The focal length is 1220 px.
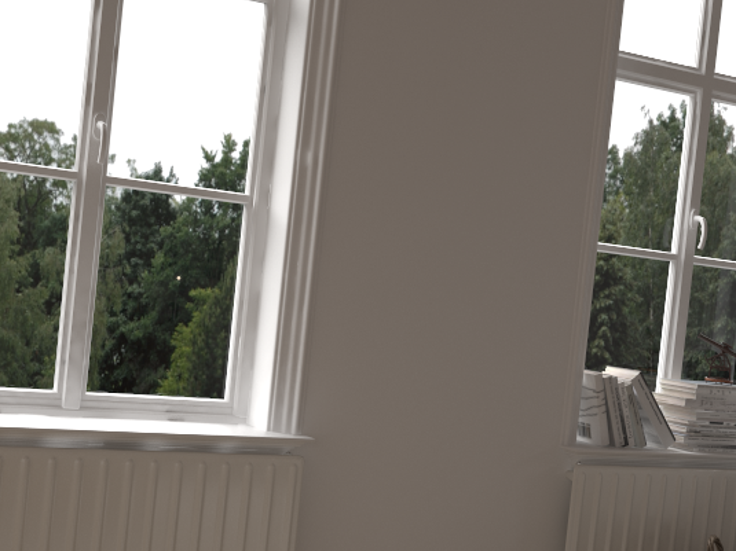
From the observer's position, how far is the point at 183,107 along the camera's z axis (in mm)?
3475

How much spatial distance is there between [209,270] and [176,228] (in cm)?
16

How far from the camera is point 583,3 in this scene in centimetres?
389

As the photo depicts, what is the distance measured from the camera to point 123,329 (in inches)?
134

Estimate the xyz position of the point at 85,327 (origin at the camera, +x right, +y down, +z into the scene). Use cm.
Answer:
(-78, 14, 332)

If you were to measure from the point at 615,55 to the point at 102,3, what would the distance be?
5.43ft

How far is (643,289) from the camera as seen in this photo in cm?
432

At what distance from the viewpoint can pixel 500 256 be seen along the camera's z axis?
12.4 ft

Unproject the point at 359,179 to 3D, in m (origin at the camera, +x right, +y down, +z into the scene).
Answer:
(-0.02, -0.28, 3.52)

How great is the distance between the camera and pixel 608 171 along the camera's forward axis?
423 cm

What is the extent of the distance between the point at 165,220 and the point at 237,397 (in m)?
0.56

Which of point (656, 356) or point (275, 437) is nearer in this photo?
point (275, 437)

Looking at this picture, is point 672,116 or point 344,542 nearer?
point 344,542

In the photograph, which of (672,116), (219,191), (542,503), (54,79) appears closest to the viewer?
(54,79)

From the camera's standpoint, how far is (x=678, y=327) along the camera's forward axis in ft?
14.3

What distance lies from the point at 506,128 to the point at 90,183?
4.19 feet

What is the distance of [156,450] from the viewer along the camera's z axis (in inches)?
127

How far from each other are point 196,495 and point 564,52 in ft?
5.86

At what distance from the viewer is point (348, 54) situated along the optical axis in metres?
3.49

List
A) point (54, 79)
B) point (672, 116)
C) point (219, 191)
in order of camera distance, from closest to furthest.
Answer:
1. point (54, 79)
2. point (219, 191)
3. point (672, 116)

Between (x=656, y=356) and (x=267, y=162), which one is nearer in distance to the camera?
(x=267, y=162)

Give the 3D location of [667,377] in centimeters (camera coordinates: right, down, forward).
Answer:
(106, 36, 437)

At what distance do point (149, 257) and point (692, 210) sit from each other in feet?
6.56
